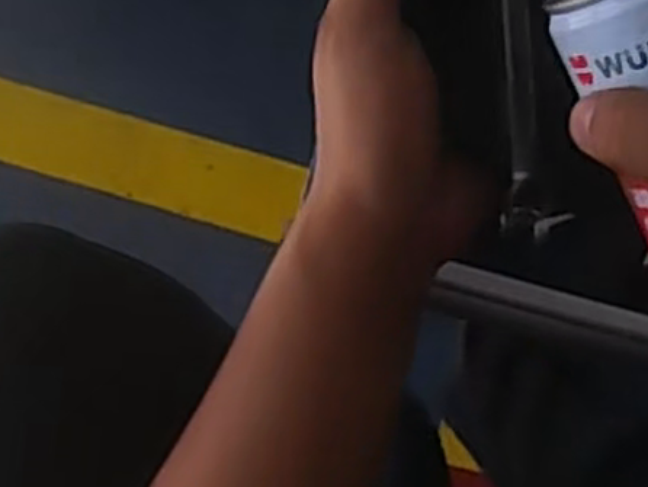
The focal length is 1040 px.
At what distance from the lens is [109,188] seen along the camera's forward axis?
55.17 inches

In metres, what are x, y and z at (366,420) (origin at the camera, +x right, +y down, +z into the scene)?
(0.015, 0.063, 0.378)

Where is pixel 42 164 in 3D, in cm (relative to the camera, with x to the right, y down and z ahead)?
(-38.6, -10.8, 141.8)

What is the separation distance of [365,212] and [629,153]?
4.02 inches

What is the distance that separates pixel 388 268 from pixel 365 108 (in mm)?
58

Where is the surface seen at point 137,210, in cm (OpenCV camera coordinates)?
(-25.3, -4.6, 140.4)

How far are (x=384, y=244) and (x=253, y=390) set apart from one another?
68 mm

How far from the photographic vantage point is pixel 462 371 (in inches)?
46.45

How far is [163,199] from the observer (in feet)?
4.574

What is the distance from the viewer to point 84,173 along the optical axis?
140.0 centimetres

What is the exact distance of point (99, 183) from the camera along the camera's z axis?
1.396 meters

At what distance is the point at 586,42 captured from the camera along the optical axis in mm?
317

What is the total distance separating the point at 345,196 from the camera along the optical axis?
36.5 cm

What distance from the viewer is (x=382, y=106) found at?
0.360 meters

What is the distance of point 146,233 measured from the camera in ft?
4.603
